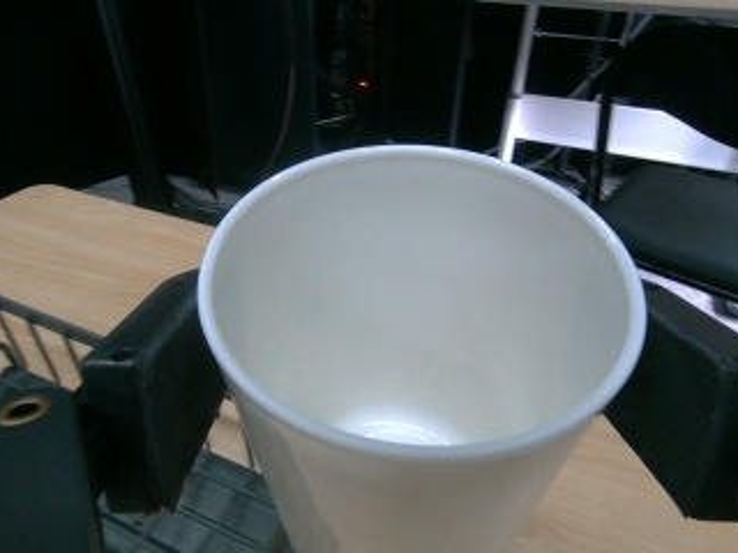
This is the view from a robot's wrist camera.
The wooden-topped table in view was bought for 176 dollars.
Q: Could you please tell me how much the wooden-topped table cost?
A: The wooden-topped table cost 176 dollars.
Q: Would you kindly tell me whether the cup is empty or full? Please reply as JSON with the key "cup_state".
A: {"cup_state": "empty"}
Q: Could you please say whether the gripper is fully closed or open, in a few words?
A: Open, around a cup.
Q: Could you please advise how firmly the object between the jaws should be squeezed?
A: Gently, to avoid crushing it.
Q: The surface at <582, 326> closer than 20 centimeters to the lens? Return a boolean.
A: True
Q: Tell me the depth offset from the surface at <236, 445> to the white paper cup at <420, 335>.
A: About -17.6 centimeters
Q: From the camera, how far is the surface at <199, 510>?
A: About 23.7 centimeters
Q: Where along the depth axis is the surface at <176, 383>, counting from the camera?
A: About 7.3 centimeters
